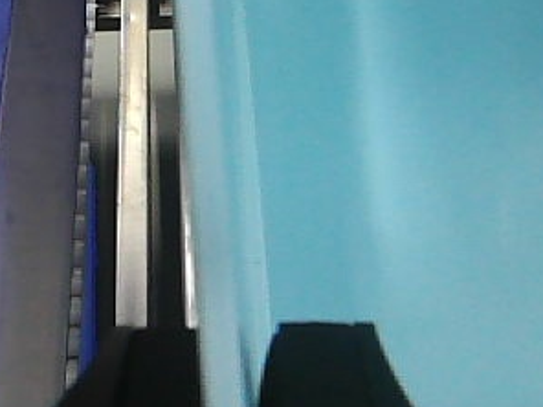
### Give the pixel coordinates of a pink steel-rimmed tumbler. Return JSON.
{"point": null}

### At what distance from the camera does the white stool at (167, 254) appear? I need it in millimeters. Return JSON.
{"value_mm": null}

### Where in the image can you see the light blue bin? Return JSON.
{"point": [540, 186]}

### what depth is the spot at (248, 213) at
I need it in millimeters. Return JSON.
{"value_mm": 214}

